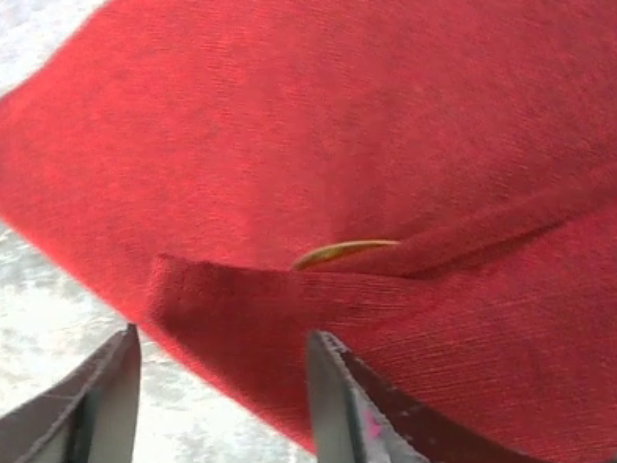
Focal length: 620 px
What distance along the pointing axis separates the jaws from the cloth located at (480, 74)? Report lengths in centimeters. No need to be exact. 6
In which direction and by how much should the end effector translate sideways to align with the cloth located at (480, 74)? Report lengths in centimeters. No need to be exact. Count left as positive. -7
